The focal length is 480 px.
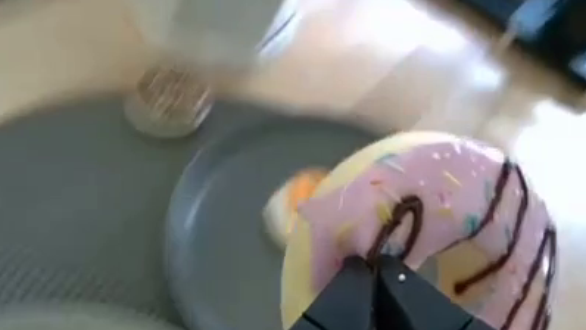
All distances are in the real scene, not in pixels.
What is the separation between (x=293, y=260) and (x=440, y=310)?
0.152 ft

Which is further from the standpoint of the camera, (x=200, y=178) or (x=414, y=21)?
(x=414, y=21)

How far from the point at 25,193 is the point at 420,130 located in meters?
0.280

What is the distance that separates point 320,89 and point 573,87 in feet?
1.010

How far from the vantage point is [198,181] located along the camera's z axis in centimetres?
26.8

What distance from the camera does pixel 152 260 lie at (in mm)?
249

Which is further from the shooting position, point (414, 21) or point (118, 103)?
point (414, 21)

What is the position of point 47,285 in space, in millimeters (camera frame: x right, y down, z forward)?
(-116, 57, 226)

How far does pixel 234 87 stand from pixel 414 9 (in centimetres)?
25.7

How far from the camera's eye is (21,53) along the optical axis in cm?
31.7

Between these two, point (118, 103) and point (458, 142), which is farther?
point (118, 103)

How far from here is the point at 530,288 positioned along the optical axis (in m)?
0.118

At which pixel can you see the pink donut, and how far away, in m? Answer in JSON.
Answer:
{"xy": [427, 243], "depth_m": 0.110}

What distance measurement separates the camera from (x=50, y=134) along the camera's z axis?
282 millimetres

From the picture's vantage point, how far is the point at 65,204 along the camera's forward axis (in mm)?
256

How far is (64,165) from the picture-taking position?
0.271 meters

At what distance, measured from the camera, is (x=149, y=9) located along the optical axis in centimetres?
34.7

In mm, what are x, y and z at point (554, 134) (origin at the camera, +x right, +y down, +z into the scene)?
(244, -28, 436)
